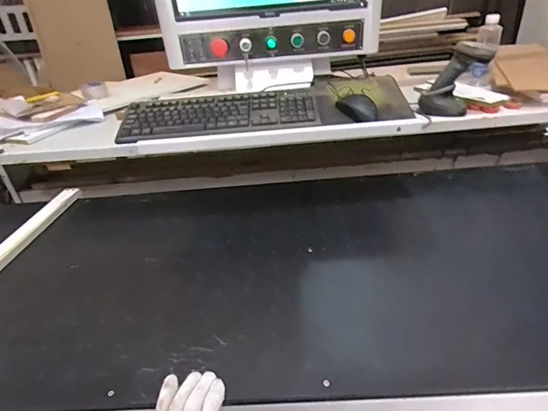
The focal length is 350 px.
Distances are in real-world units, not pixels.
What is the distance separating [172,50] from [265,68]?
0.782 ft

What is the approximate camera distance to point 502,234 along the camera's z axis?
675mm

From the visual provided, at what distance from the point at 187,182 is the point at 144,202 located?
1.032 ft

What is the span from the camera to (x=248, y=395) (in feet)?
1.55

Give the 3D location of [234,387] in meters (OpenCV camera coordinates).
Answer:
(-0.053, 0.248, 0.479)

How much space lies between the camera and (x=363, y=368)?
19.55 inches

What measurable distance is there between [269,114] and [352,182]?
0.928 ft

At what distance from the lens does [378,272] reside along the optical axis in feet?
2.10

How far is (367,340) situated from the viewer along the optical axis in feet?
1.77

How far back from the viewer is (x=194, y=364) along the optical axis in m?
0.52

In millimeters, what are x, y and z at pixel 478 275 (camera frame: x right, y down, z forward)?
(358, 122, 614)

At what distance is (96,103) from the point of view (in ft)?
3.63

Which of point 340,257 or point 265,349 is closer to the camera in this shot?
point 265,349

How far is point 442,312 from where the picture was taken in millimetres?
575

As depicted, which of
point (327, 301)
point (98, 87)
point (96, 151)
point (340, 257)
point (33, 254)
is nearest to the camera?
point (327, 301)

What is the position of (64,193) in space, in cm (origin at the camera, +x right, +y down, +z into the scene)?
(-54.7, -3.1, 92.1)

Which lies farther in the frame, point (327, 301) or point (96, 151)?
point (96, 151)

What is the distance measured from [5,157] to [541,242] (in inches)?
46.73

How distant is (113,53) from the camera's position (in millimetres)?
2084

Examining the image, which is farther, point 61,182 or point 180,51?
point 61,182

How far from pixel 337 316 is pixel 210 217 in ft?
1.32

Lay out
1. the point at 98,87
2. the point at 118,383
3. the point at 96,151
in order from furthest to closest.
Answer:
1. the point at 98,87
2. the point at 96,151
3. the point at 118,383

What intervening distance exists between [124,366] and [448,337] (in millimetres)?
488
